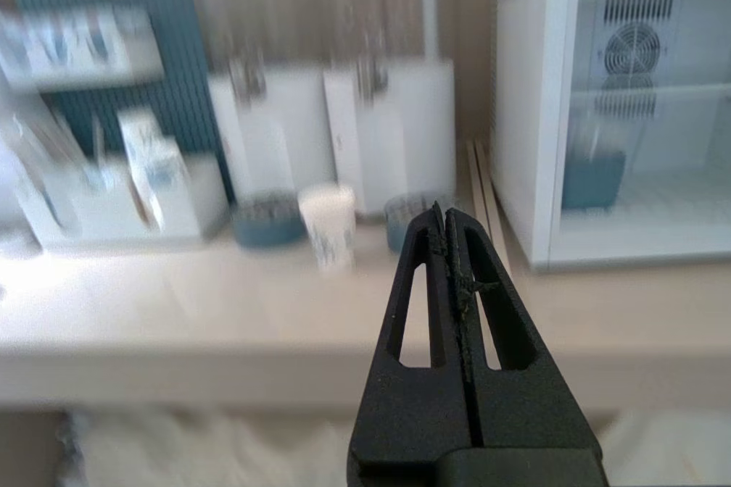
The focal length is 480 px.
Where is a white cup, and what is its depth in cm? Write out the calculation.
Location: (327, 199)
Opposite edges: (325, 184), (328, 272)
Span in the image = sqrt((328 - 325)^2 + (272 - 184)^2) = 88 px
Actual span: about 12.3 cm
Depth = focal length * actual span / span in the image = 480 * 12.3 / 88 = 67.1 cm
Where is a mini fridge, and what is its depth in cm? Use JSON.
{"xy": [679, 135], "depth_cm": 73.7}
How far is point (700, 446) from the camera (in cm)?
68.0
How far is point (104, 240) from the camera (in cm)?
75.7
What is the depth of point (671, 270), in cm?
59.8
